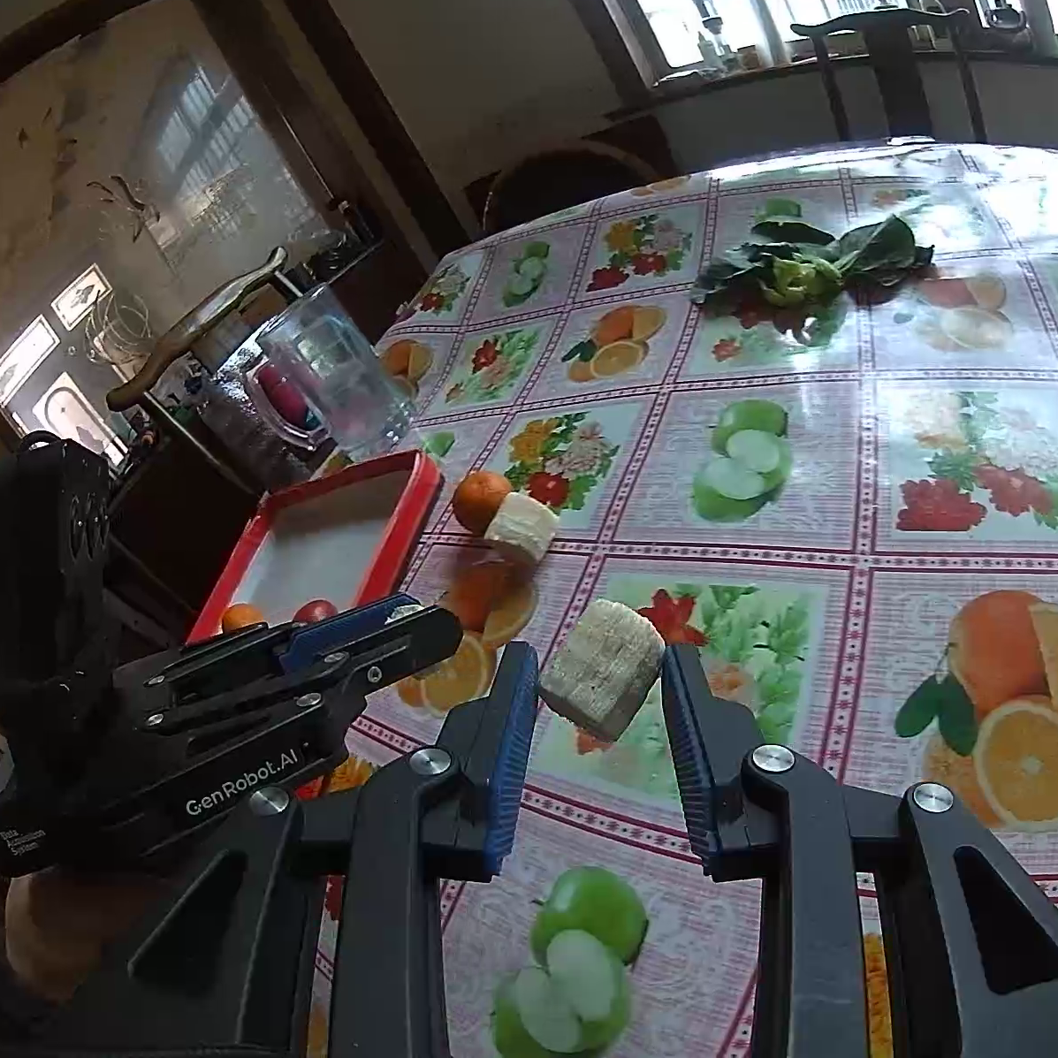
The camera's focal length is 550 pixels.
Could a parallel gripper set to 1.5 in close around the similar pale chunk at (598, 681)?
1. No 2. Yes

2.

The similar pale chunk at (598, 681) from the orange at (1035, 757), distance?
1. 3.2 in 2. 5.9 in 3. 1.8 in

2.

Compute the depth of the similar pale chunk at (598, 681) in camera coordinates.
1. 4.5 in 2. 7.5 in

1.

